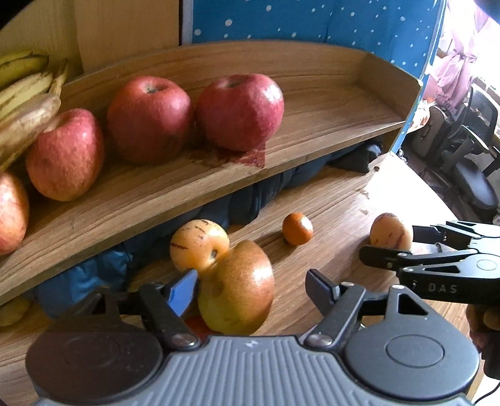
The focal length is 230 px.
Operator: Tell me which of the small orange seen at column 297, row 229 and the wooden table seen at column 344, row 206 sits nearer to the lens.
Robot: the small orange
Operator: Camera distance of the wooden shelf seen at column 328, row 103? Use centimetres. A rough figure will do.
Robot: 25 centimetres
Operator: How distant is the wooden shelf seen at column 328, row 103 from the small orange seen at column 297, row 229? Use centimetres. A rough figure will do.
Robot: 17 centimetres
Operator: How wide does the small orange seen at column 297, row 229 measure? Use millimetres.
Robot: 28 millimetres
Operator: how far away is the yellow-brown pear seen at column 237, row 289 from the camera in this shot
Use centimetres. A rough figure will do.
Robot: 14 centimetres
